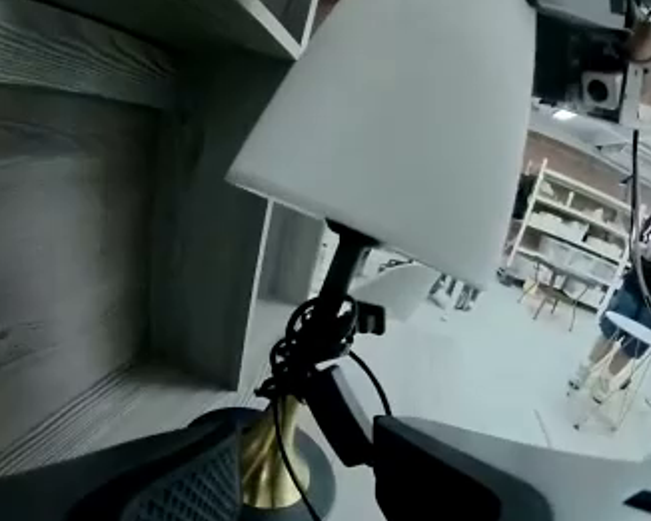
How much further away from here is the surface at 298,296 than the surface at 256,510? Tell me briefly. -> It's 36.4 centimetres farther away.
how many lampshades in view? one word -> one
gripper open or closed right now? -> The gripper is open, with a gap between its fingers.
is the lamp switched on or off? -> looks off
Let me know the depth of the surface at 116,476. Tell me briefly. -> Looks like 4.5 centimetres.
